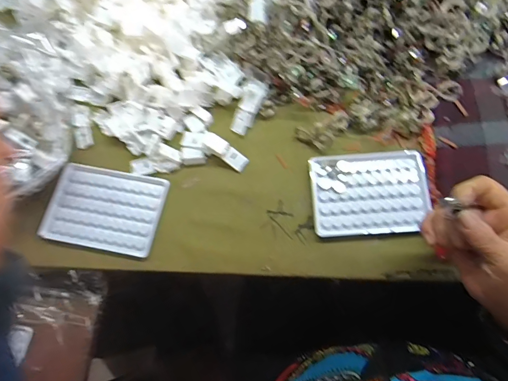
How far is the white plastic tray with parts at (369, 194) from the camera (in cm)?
41.9
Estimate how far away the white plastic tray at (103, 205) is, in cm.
42.4
